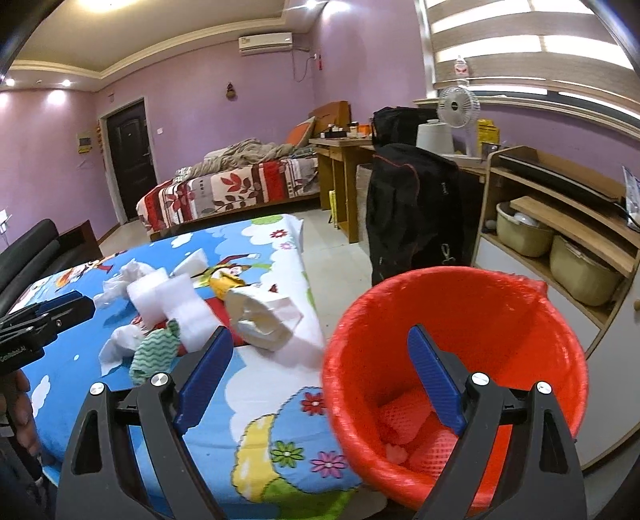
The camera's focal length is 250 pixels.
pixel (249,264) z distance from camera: 16 inches
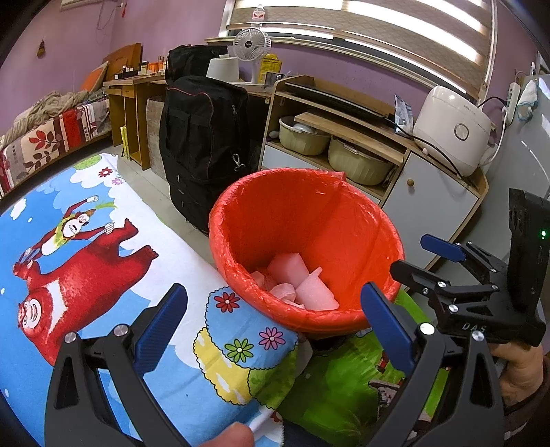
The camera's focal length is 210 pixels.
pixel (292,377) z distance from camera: 7 inches
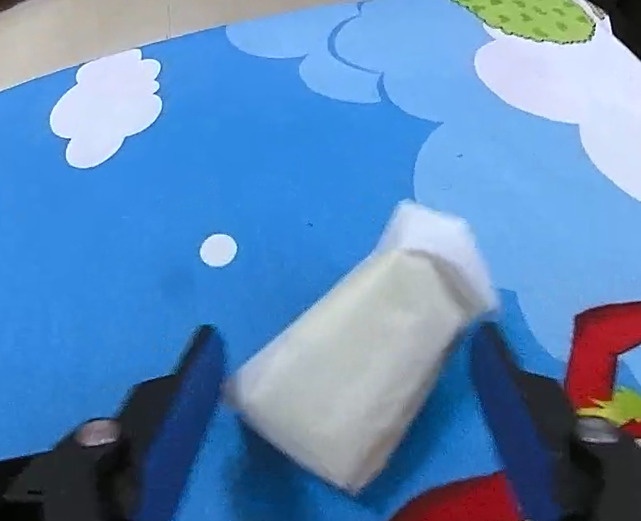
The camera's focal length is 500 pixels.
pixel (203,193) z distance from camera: 7 inches
